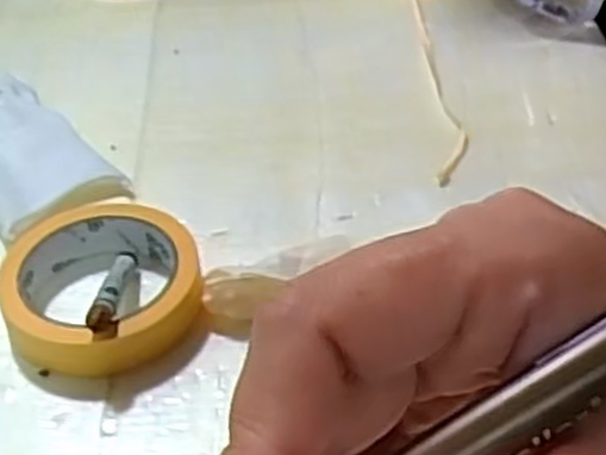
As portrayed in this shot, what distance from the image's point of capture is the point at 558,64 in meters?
0.65

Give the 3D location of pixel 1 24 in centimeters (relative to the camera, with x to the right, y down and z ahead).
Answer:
(-23.5, -15.9, 73.2)

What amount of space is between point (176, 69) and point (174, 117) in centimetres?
6.4

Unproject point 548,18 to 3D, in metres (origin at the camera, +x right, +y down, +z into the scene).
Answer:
(0.181, -0.155, 0.696)

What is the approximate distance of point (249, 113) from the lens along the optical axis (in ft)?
2.02

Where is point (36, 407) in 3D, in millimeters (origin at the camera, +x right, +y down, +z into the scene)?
(-125, 84, 444)

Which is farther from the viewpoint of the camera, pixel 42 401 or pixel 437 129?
pixel 437 129

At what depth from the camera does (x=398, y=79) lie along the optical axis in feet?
2.10

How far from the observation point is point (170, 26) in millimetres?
710

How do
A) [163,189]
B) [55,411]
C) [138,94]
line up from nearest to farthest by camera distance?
[55,411] → [163,189] → [138,94]

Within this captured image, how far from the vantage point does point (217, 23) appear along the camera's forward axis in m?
0.72

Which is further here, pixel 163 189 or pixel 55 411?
pixel 163 189

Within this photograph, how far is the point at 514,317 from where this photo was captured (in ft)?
0.48

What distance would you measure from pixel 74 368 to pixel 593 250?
1.149 ft

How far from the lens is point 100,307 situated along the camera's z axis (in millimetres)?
443

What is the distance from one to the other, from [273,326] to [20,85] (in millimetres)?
542

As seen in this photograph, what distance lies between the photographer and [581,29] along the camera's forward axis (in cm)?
67.9

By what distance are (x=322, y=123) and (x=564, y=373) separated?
1.531ft

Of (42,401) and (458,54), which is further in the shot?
(458,54)

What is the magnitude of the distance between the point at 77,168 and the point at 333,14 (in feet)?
0.88

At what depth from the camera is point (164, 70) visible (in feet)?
2.17

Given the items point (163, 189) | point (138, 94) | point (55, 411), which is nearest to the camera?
point (55, 411)

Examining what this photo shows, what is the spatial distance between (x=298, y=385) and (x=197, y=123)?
0.48 m
